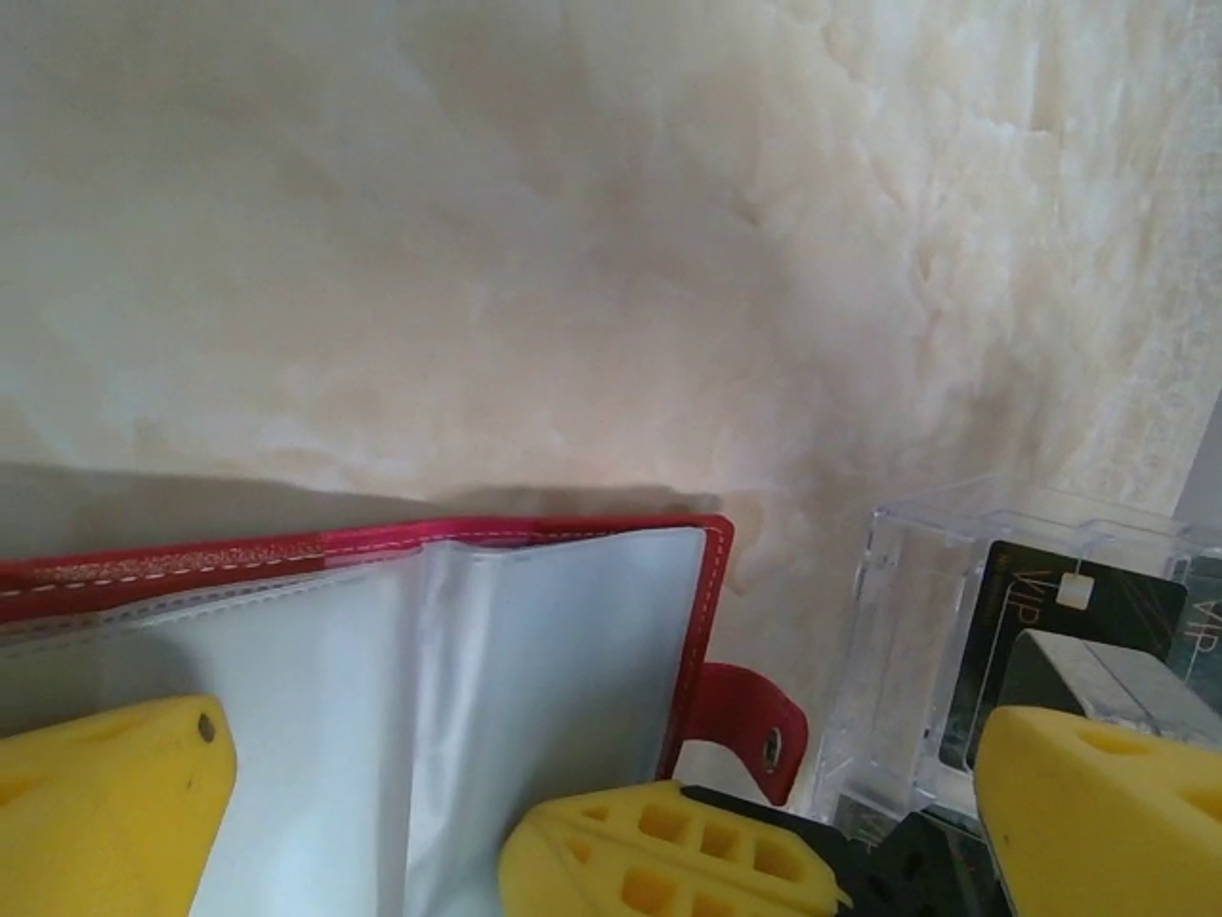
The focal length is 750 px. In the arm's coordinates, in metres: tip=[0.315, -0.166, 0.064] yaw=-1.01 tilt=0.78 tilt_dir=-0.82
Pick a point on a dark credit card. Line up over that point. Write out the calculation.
Dark credit card: at (1060, 608)
Spot straight below the gripper: (416, 609)
Offset right in the picture ~ 0.199 m
Offset up in the picture ~ -0.056 m
Picture right, in the arm's axes = (cos(yaw), sin(yaw)) = (cos(-1.01), sin(-1.01)) = (0.532, -0.847)
Picture up, in the arm's axes = (-sin(yaw), cos(yaw)) = (0.847, 0.532)
Move = offset right * picture right + offset up * picture up = 0.199 * (0.532, -0.847) + (-0.056) * (0.847, 0.532) = (0.058, -0.198) m
New position = tip + move = (0.315, -0.166) + (0.058, -0.198) = (0.373, -0.364) m
Distance to move = sqrt(0.058**2 + (-0.198)**2) = 0.206 m
Lined up already (within 0.02 m)? 0.206 >= 0.02, so no
